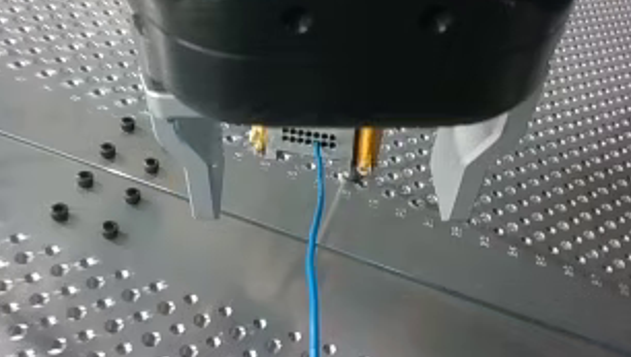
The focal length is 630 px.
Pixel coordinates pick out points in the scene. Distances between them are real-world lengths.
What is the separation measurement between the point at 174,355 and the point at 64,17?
12.40 inches

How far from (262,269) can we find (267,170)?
8.5 cm

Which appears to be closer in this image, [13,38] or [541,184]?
[13,38]

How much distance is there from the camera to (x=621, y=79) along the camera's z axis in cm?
67.7

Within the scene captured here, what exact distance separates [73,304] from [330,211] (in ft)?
0.57

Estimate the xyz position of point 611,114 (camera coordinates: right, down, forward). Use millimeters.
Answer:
(282, -61, 615)

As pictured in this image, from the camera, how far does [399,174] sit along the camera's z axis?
1.534 ft

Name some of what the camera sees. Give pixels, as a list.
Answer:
- connector (310, 139)

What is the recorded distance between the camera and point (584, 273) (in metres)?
0.44

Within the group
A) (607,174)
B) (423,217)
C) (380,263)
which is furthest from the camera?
(607,174)

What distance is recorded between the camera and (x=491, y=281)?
412 millimetres

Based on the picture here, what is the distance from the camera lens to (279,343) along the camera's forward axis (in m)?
0.34

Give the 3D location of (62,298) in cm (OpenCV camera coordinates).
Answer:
(-13.0, 6.2, 31.9)

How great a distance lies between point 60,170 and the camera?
380 millimetres

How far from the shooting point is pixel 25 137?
1.286ft

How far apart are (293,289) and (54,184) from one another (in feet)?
0.52

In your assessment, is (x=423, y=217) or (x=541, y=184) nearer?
(x=423, y=217)

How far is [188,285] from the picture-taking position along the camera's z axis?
0.35m
